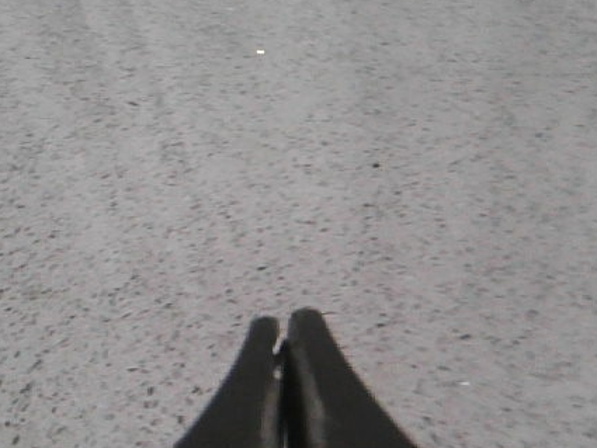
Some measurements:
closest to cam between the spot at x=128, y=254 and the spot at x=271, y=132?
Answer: The spot at x=128, y=254.
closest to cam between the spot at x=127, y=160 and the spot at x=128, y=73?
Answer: The spot at x=127, y=160.
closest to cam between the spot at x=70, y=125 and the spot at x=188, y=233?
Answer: The spot at x=188, y=233.
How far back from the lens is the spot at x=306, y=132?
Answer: Roughly 31.7 centimetres.
